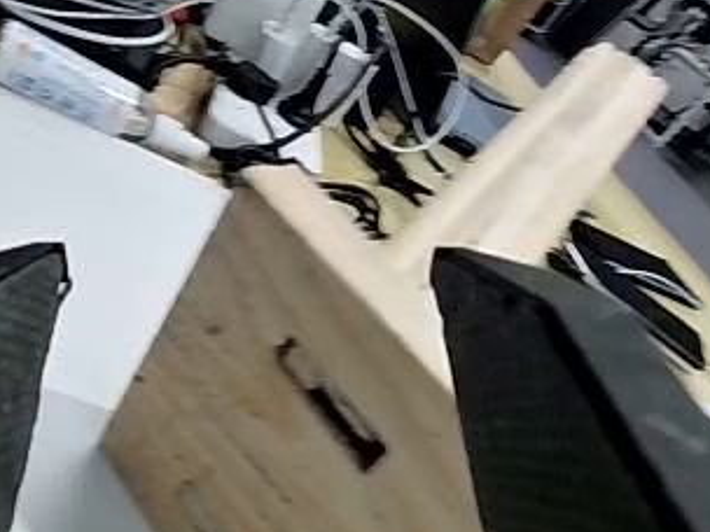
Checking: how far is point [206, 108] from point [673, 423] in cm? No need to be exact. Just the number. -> 50
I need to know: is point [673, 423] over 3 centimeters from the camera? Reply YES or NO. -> YES
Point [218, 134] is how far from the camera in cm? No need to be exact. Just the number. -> 51
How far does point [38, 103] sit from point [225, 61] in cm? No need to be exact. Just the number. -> 16
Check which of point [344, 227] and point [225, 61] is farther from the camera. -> point [225, 61]
